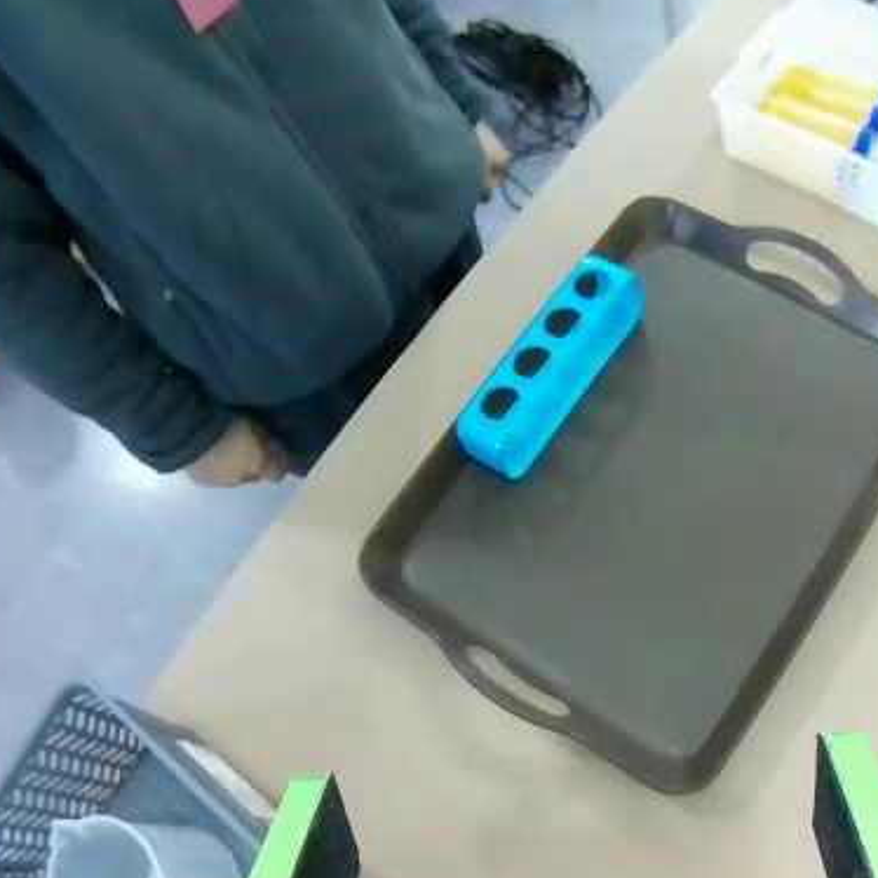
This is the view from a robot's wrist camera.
What's the span of the small blue four-hole rack along its longest direction?
Somewhere around 17.8 centimeters.
Looking at this photo, what's the depth of the small blue four-hole rack?
Its depth is about 57.6 centimeters.
